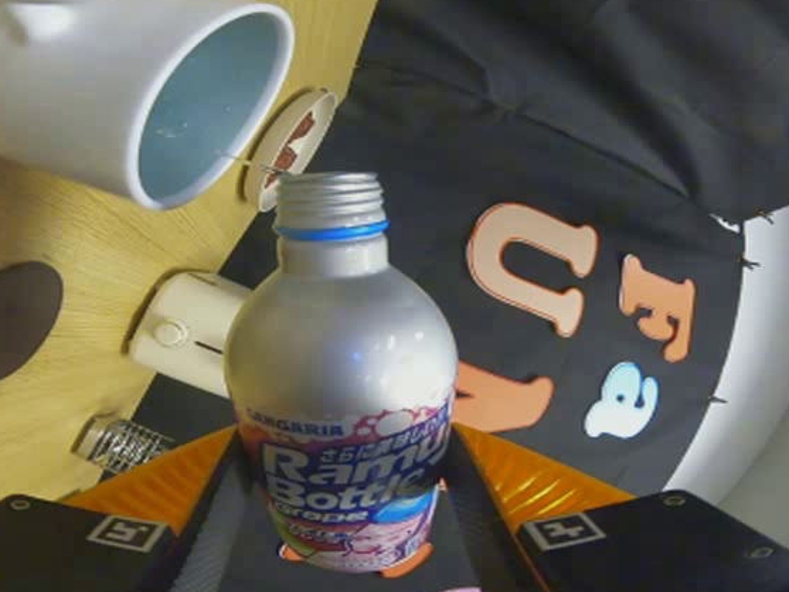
To grasp the silver bottle at pixel 340,364, the gripper must open about 2.3 inches.
Taking depth into account, the dark brown round coaster at pixel 4,323 and the white cup at pixel 98,81 are 7.9 inches apart.
The range from the camera to the silver bottle at pixel 340,364 is 4.0 inches.
Weighing the dark brown round coaster at pixel 4,323 against the white cup at pixel 98,81 for camera distance, the nearer is the white cup.
